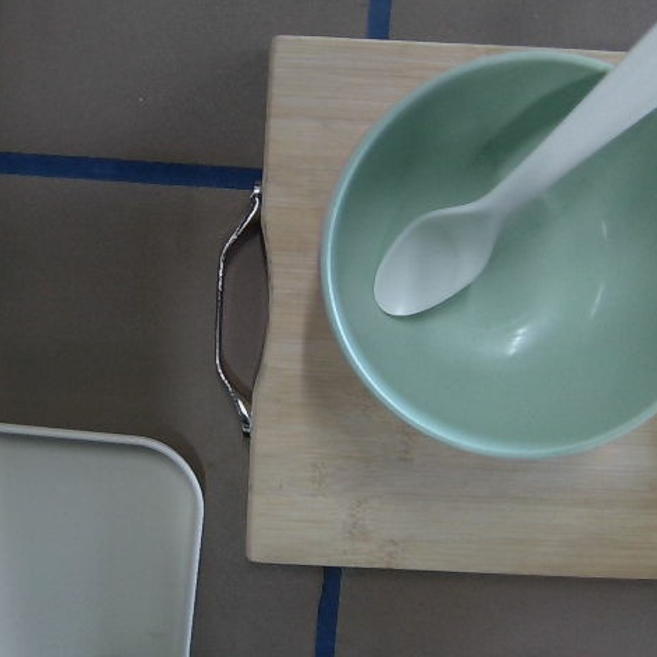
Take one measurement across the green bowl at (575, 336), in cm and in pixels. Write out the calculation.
True span ~ 13.5 cm
Edge pixels: (514, 53), (514, 456)
Apparent span = 456 - 53 = 403 px
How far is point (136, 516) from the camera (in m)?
0.315
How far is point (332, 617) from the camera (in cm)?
32.0
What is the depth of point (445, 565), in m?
0.304
